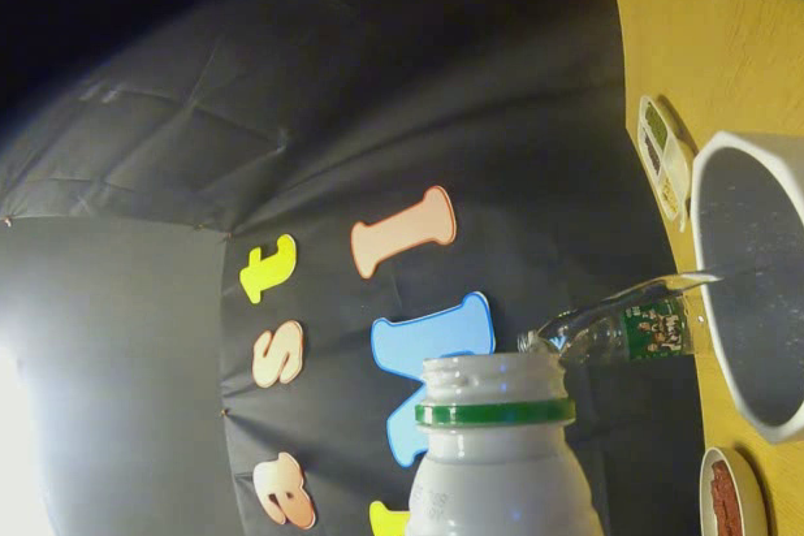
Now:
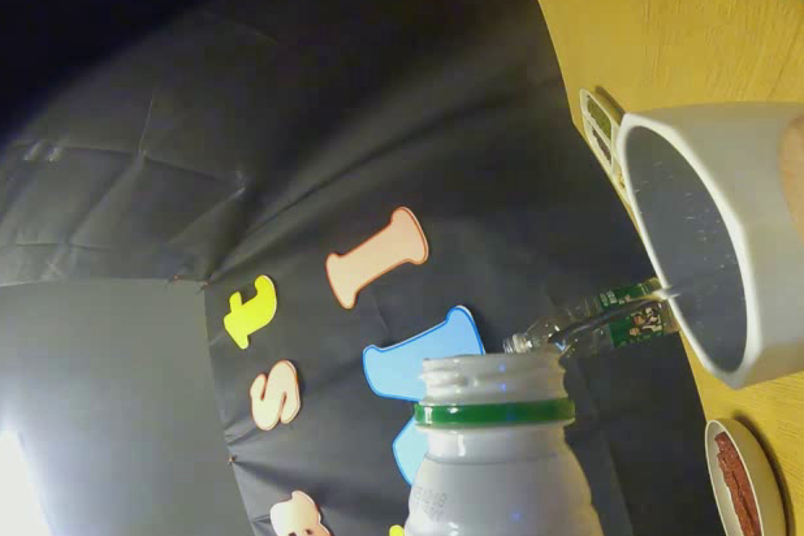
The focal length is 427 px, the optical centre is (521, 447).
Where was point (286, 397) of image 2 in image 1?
[289, 357]
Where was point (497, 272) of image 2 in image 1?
[521, 264]
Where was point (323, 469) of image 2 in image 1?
[313, 433]
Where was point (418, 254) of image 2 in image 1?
[445, 234]
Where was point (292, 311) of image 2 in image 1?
[309, 273]
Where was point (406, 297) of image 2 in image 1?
[425, 275]
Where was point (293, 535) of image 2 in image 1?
[273, 496]
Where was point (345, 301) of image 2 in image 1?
[364, 270]
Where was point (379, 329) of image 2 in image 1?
[392, 303]
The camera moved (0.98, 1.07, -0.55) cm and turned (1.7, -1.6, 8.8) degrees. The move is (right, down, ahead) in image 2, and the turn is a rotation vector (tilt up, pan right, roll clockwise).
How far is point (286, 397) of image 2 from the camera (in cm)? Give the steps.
In image 1: (289, 357)
Lens distortion: too large to triangulate
Depth by eye ≈ 84.1 cm
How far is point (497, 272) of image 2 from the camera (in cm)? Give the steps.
In image 1: (521, 264)
Lens distortion: too large to triangulate
Depth by eye ≈ 67.3 cm
